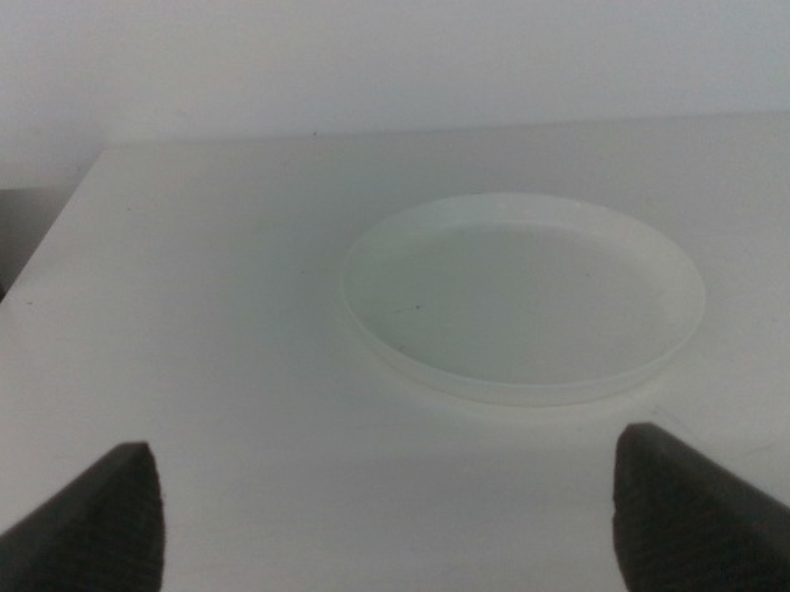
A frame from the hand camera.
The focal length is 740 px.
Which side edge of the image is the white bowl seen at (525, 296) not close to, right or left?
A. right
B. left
B
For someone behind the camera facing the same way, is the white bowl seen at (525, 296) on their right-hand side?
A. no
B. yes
B
